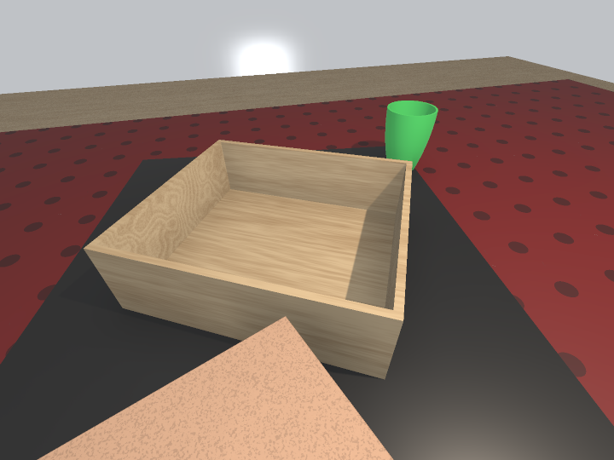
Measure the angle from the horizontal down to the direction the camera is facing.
40 deg
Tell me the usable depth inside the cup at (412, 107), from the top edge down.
7.2 centimetres
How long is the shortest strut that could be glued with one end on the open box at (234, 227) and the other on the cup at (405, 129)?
8.9 centimetres
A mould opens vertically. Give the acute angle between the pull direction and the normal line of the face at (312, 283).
0 deg
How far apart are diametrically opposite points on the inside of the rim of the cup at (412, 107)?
5.5 centimetres
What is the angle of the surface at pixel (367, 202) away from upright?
0 deg
